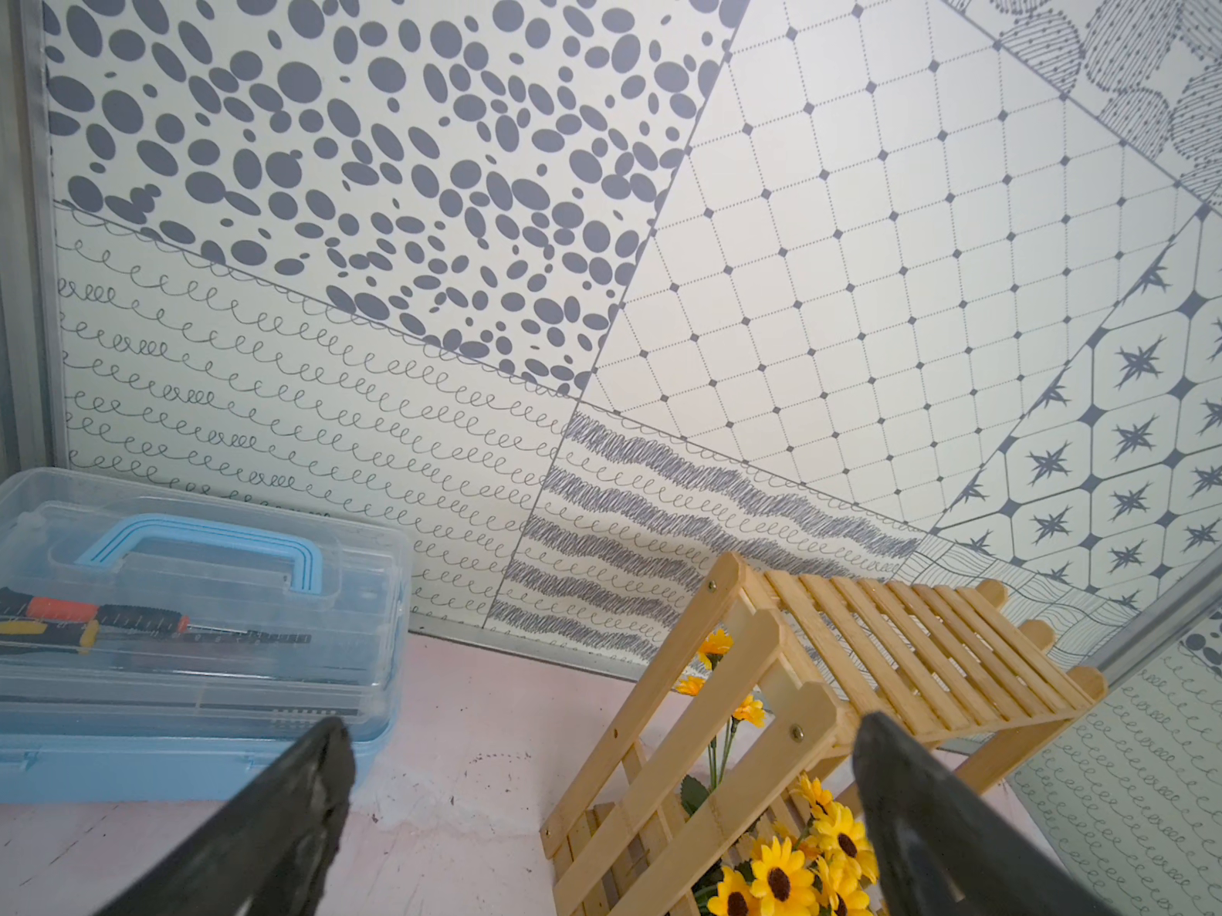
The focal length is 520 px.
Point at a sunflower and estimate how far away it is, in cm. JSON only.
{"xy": [780, 876], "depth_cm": 27.7}
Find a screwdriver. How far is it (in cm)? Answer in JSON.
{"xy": [142, 619], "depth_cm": 32.7}
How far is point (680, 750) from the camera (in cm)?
29.4
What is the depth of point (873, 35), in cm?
34.6
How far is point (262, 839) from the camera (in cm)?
7.1
